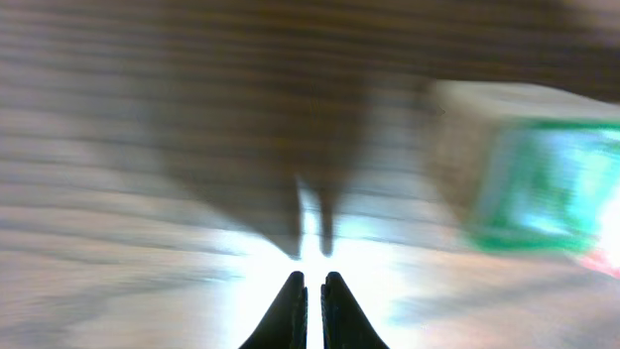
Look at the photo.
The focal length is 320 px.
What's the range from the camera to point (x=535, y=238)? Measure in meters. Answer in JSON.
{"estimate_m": 0.064}
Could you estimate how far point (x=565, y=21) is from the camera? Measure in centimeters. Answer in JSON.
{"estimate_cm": 7.3}
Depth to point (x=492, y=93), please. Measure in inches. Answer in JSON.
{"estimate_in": 2.9}
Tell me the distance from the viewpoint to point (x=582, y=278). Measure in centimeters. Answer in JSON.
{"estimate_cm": 11.1}
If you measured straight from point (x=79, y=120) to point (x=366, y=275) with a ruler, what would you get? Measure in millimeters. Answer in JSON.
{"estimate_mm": 93}
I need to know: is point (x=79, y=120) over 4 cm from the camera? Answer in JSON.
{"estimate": true}
